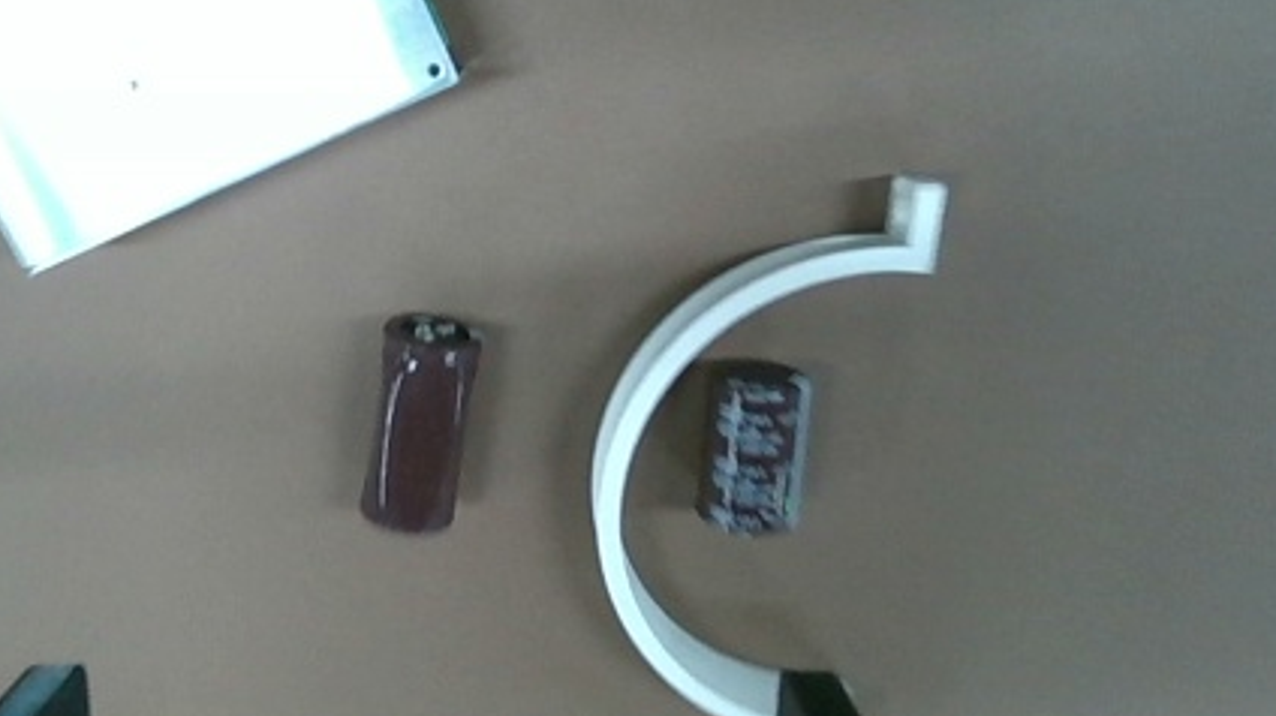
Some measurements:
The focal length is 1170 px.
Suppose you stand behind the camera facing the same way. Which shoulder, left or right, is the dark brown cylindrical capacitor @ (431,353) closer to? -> left
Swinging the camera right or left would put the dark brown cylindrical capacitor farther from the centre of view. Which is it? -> right
